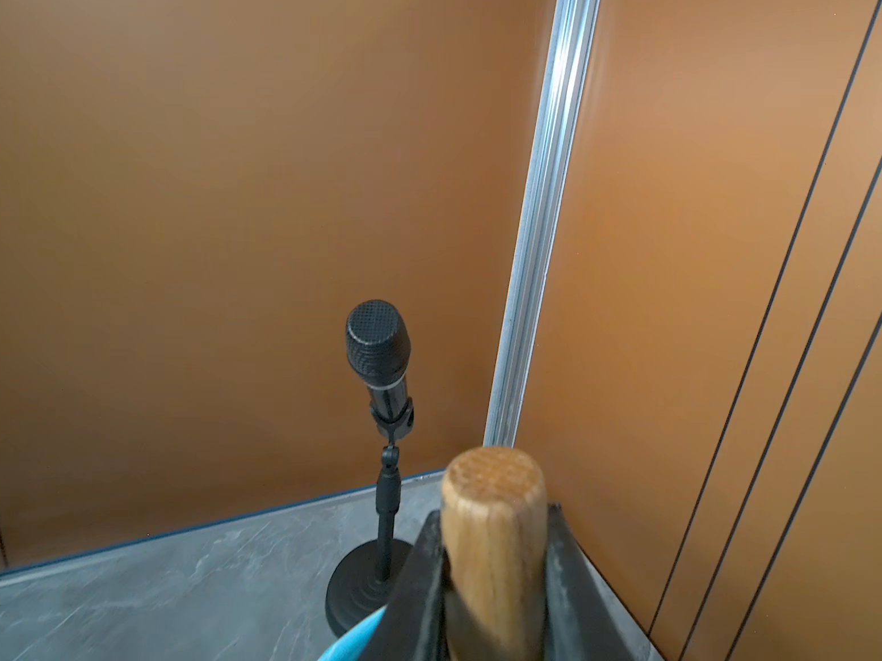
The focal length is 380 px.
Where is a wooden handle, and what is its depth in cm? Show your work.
Pixel: (492, 484)
Edge pixels: (446, 553), (544, 553)
Span in the image = 544 - 446 = 98 px
True span: about 1.8 cm
Depth = focal length * true span / span in the image = 380 * 1.8 / 98 = 7.0 cm
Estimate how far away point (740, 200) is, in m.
0.364
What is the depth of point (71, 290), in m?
0.384
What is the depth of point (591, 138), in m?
0.530
